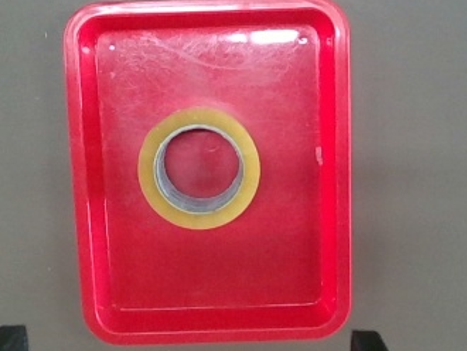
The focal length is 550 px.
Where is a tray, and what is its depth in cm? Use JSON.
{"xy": [128, 269], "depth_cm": 56.1}
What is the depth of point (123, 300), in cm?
56.6
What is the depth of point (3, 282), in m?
0.566
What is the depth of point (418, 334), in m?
0.570
